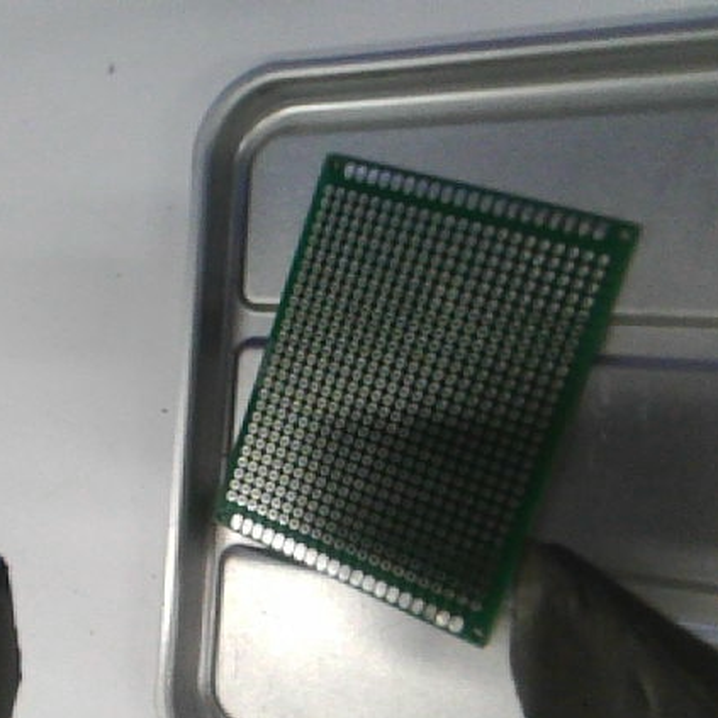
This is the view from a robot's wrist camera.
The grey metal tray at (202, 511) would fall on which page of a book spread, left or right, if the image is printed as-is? left
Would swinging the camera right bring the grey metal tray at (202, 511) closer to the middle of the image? no
